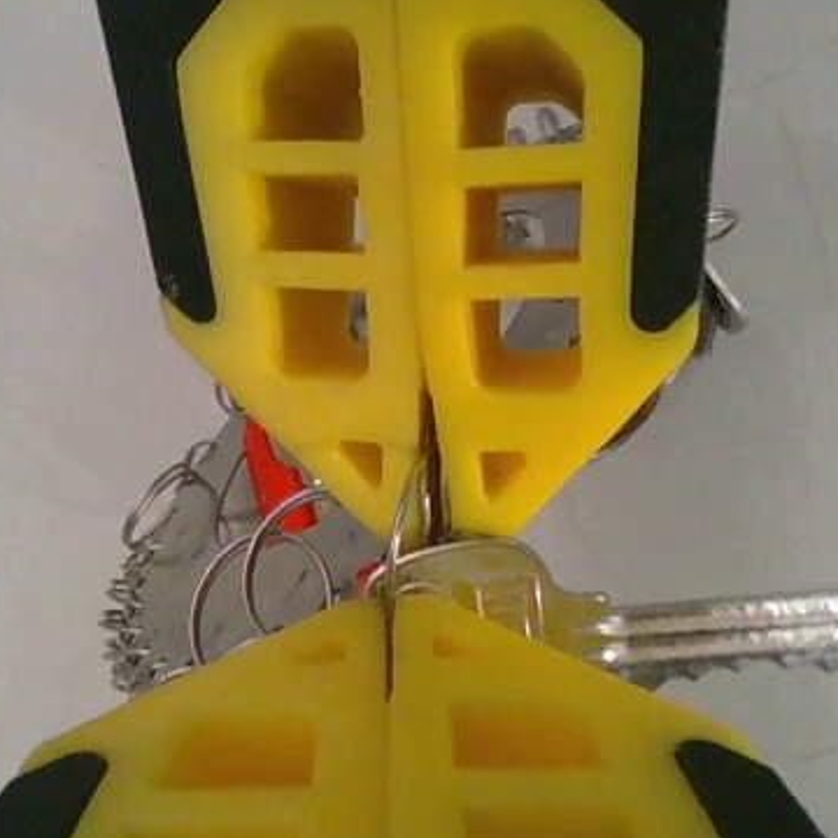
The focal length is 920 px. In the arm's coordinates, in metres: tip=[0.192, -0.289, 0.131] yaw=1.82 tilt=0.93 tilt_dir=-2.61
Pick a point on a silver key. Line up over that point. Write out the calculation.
Silver key: at (727, 627)
Where the gripper would land: (590, 689)
Gap right in the picture ≈ 0.032 m
Gap up in the picture ≈ 0.001 m
Picture right, in the arm's axes = (cos(yaw), sin(yaw)) = (cos(1.82), sin(1.82)) = (-0.247, 0.969)
Picture up, in the arm's axes = (-sin(yaw), cos(yaw)) = (-0.969, -0.247)
Move = gap right × picture right + gap up × picture up = 0.032 × (-0.247, 0.969) + 0.001 × (-0.969, -0.247) = (-0.009, 0.031) m
New position = tip + move = (0.192, -0.289) + (-0.009, 0.031) = (0.183, -0.258) m
Distance to move = √((-0.009)² + 0.031²) = 0.032 m
Already lined up (within 0.02 m)? 0.032 ≥ 0.02, so no
